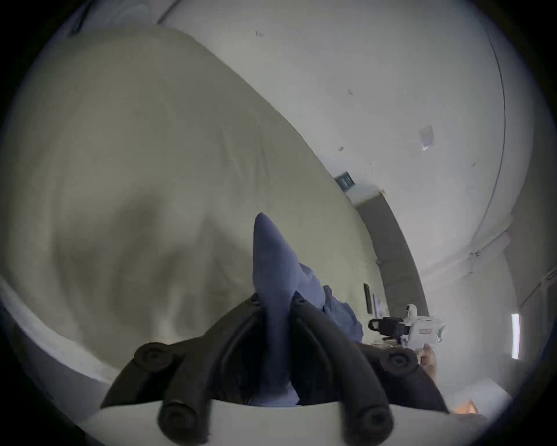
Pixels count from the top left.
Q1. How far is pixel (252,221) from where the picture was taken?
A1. 278 millimetres

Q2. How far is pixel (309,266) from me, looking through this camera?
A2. 372 millimetres

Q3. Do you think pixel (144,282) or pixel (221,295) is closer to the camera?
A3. pixel (144,282)

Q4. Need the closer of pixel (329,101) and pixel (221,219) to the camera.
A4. pixel (221,219)

